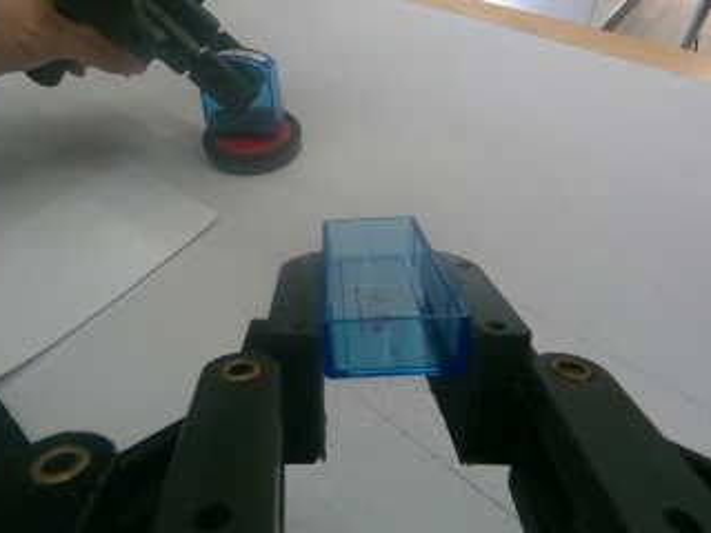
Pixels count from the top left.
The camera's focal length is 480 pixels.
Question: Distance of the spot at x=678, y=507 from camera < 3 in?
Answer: yes

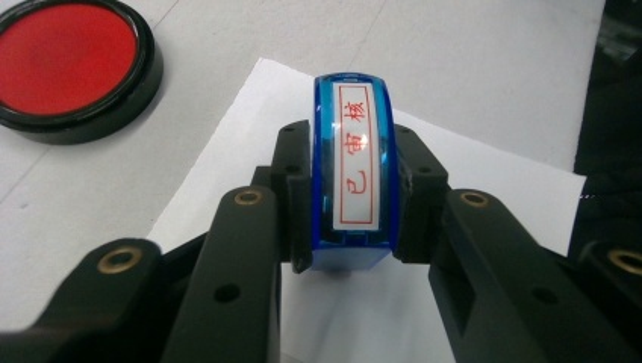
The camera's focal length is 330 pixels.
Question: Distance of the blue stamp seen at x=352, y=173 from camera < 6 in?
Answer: yes

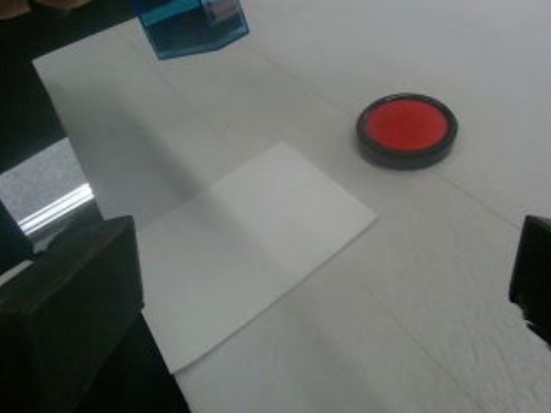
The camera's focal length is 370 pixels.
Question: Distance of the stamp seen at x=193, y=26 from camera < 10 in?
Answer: yes

